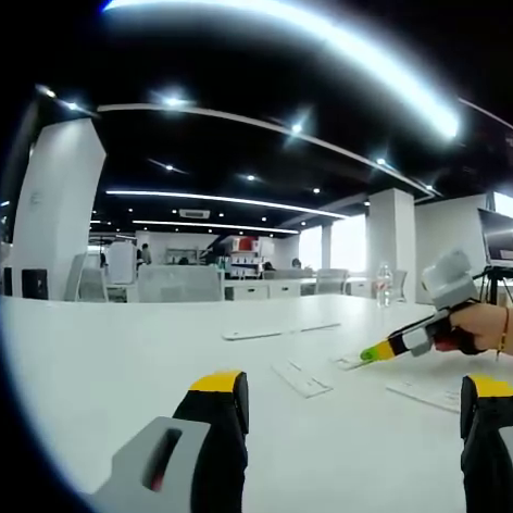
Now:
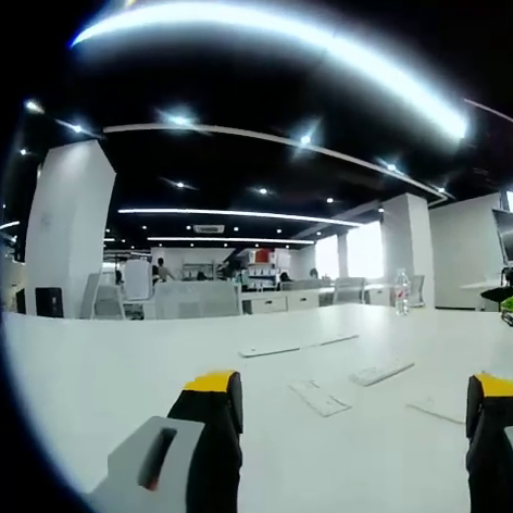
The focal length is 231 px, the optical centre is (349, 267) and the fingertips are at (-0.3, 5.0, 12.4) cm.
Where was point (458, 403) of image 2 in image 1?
[437, 387]
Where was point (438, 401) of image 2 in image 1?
[417, 385]
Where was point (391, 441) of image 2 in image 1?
[373, 423]
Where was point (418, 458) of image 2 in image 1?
[400, 439]
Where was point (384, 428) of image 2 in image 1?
[365, 410]
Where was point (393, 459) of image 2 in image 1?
[375, 439]
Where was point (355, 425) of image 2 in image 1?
[339, 407]
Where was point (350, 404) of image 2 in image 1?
[331, 386]
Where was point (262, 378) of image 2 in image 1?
[244, 360]
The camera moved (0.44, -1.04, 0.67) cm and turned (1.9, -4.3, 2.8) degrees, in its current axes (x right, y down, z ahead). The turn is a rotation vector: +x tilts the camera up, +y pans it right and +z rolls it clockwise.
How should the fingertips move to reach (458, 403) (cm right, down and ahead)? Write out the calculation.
In image 1: (437, 387)
Lens distortion: too large to triangulate
Estimated depth ≈ 21.0 cm
Right of the camera ≈ 12.6 cm
Down from the camera ≈ 15.8 cm
Offset = (right, down, depth) - fingertips = (12.6, 15.8, 21.0) - (-0.3, 5.0, 12.4) = (12.9, 10.8, 8.6) cm
Between the fingers? no
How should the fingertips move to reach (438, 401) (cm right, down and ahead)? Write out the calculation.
In image 1: (417, 385)
Lens distortion: too large to triangulate
Estimated depth ≈ 22.5 cm
Right of the camera ≈ 10.6 cm
Down from the camera ≈ 16.0 cm
Offset = (right, down, depth) - fingertips = (10.6, 16.0, 22.5) - (-0.3, 5.0, 12.4) = (10.9, 11.0, 10.1) cm
Between the fingers? no
